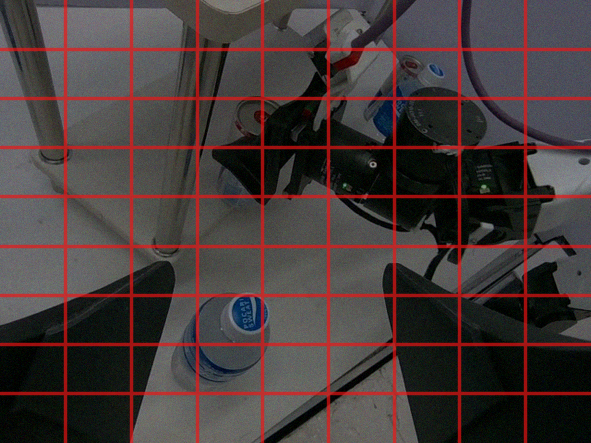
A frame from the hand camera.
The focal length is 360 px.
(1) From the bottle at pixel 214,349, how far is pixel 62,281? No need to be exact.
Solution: About 0.24 meters
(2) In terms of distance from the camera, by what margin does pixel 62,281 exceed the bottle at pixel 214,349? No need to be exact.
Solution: About 0.14 meters
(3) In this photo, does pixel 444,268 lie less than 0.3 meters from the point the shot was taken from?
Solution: No
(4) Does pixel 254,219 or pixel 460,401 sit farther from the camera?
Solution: Pixel 254,219
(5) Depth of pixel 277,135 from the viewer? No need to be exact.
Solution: About 0.27 meters
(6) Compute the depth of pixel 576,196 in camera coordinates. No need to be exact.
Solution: About 0.27 meters
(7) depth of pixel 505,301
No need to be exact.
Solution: About 0.56 meters
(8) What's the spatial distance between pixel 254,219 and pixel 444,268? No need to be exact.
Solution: About 0.33 meters
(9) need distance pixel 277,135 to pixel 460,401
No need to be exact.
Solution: About 0.23 meters
